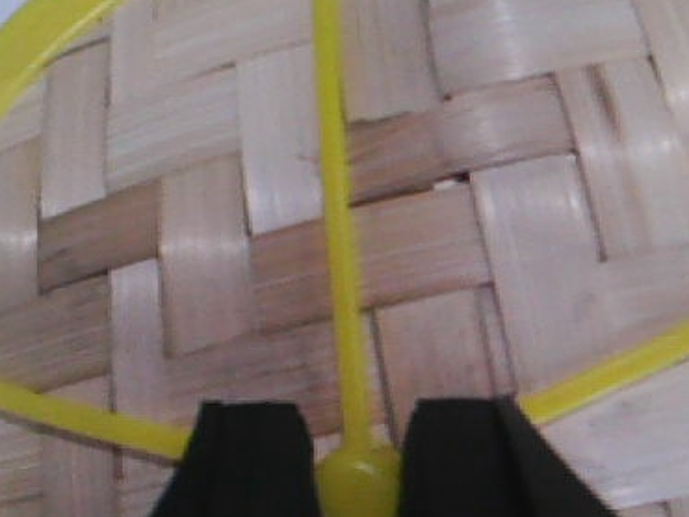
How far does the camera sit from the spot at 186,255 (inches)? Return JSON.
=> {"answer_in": 5.7}
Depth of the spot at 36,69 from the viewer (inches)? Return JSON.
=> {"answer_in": 6.5}
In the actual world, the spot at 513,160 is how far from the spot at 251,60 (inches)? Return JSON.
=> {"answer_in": 1.9}
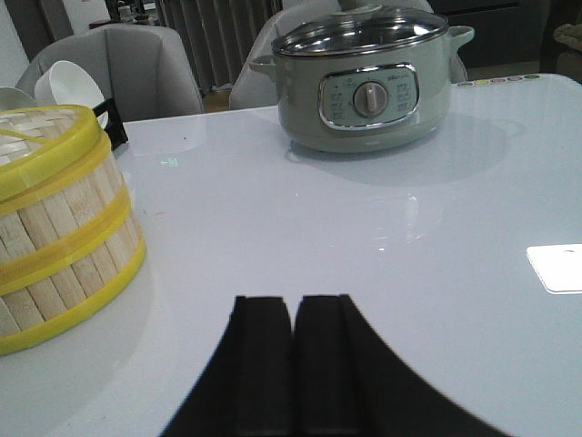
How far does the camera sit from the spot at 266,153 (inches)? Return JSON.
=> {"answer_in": 26.1}
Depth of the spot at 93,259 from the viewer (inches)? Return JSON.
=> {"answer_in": 15.3}
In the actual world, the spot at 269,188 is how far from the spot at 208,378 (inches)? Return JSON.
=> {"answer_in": 19.0}
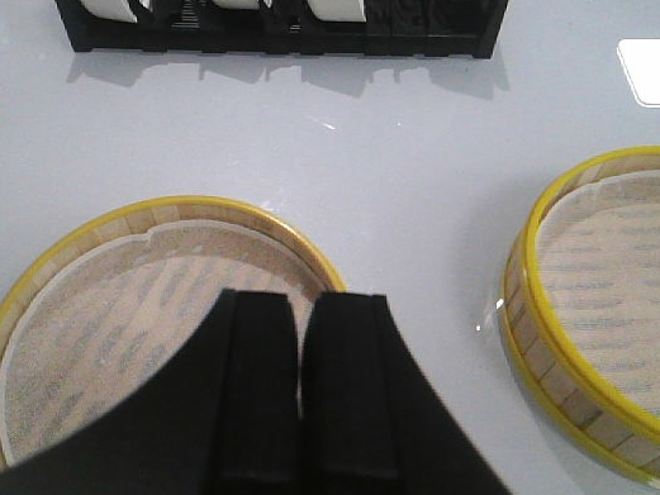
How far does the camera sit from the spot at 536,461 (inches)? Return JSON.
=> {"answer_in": 15.6}
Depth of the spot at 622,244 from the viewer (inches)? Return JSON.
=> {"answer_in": 17.5}
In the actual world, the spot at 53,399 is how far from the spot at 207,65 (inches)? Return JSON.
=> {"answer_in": 12.9}
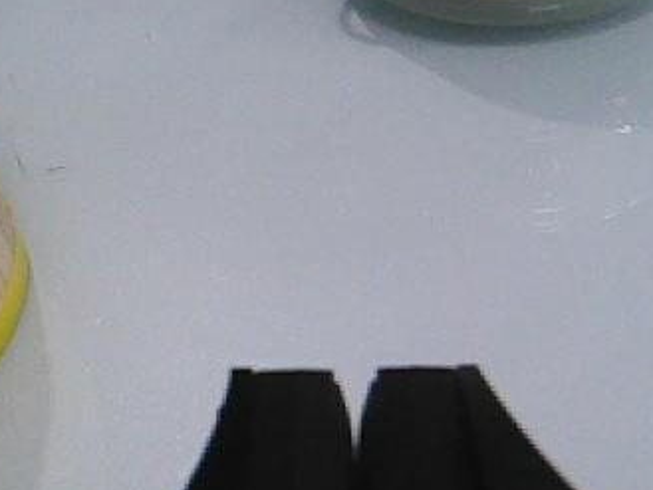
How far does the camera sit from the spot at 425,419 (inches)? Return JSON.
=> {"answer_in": 4.1}
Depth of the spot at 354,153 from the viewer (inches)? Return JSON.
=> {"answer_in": 19.7}
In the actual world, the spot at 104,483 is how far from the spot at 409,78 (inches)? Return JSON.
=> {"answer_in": 11.1}
